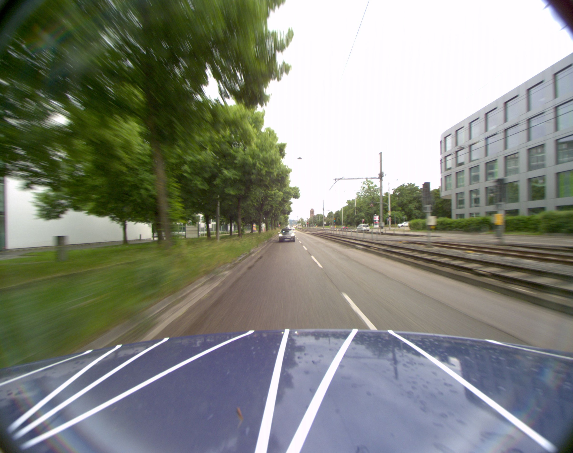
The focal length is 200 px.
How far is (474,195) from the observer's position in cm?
3136

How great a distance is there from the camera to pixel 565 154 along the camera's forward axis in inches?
833

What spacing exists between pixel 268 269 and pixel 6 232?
32.8 metres

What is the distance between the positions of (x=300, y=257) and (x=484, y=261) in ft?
24.7

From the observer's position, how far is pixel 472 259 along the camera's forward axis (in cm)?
823

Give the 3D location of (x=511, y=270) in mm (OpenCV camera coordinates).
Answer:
(6753, 1252, 6076)

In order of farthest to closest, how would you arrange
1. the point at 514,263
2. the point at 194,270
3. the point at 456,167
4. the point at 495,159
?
the point at 456,167 → the point at 495,159 → the point at 514,263 → the point at 194,270

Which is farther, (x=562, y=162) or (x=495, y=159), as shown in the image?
(x=495, y=159)

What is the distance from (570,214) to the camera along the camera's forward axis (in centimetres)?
1545

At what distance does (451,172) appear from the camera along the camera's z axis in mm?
34922

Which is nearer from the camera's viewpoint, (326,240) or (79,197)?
(79,197)

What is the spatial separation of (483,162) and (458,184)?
17.0 ft

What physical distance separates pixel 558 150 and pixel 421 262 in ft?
94.1

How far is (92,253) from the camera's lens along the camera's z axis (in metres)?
16.7

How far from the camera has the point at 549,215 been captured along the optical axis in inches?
658

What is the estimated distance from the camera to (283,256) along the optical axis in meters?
11.3

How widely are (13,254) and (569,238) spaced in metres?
48.7

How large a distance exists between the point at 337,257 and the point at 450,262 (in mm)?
4587

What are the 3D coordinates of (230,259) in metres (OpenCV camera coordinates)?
(-2.39, 1.30, 8.45)

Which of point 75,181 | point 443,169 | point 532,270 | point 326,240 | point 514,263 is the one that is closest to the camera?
point 532,270

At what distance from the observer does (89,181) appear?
13748 mm

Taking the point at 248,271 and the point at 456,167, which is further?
the point at 456,167

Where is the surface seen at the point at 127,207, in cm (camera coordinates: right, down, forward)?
(-1398, -185, 1760)
